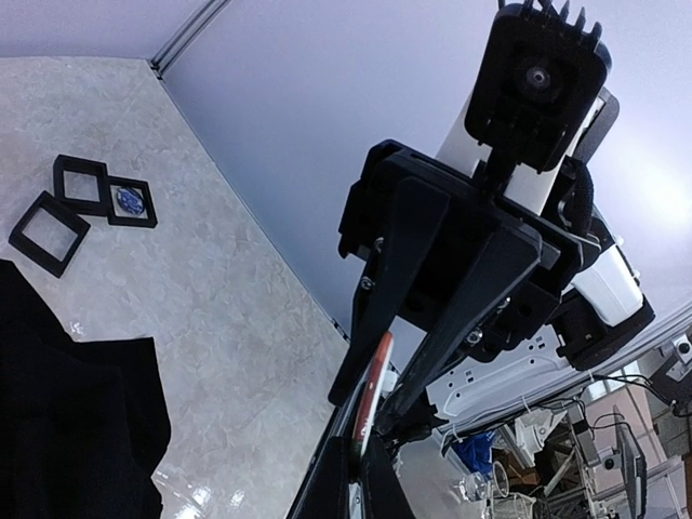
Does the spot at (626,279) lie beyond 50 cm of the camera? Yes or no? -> No.
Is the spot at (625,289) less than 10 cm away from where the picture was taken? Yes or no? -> No.
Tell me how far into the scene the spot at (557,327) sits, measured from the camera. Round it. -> Roughly 42 cm from the viewpoint.
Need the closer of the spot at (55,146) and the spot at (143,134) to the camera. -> Pretty sure it's the spot at (55,146).
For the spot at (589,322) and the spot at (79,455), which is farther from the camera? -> Farther: the spot at (589,322)
